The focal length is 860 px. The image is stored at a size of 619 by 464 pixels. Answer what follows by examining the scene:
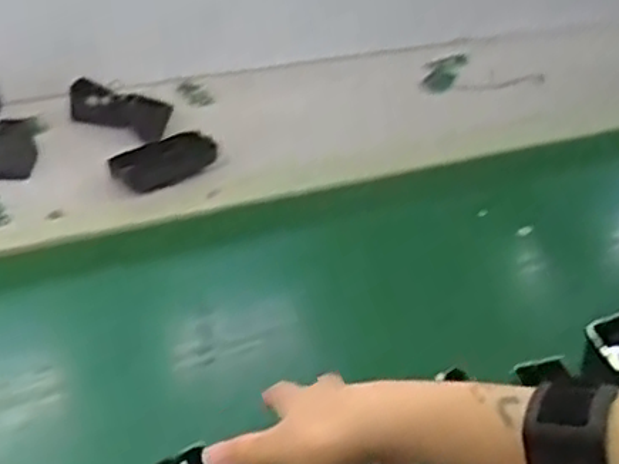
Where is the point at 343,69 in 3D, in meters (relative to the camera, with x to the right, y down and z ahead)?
(0.043, -0.205, 1.083)

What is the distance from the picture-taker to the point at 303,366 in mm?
1111

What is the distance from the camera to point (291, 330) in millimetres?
1099

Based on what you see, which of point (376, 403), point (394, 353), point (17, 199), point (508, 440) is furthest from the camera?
point (394, 353)

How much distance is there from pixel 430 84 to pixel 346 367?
0.38 metres

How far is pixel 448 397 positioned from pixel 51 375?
0.34 m

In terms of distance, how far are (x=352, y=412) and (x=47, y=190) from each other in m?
0.49

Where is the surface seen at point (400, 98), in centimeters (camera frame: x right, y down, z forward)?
(11.2, -16.4, 106.4)

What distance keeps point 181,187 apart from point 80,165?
108mm

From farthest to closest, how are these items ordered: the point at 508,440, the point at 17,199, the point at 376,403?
the point at 17,199 → the point at 376,403 → the point at 508,440

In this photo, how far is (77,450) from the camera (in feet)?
1.89

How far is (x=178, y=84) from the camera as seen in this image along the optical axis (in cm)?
103.7

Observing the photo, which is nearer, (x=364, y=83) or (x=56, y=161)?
(x=56, y=161)

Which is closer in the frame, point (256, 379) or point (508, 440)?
point (508, 440)

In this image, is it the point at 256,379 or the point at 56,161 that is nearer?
the point at 56,161

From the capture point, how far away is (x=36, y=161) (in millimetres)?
864

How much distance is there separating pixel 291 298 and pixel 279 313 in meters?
0.03

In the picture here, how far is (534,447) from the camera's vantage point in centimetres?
37.4

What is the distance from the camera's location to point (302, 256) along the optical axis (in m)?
1.05

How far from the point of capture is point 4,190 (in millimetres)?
817

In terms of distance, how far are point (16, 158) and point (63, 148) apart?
0.172 ft

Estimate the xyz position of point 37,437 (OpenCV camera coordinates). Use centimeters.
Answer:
(-18.4, 13.9, 57.6)

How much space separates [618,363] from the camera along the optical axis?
0.67m
